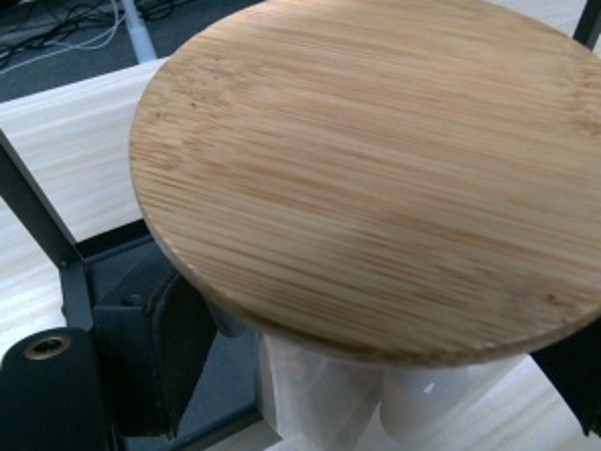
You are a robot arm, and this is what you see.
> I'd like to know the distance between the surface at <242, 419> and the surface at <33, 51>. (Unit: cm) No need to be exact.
Just about 202 cm.
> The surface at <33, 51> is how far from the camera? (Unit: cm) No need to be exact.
Depth: 175 cm.
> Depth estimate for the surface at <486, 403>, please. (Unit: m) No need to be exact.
Roughly 0.16 m from the viewpoint.
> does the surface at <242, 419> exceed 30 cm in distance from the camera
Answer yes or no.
no
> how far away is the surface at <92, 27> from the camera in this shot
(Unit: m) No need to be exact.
About 1.84 m.
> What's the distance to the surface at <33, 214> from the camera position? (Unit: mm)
168 mm, roughly.
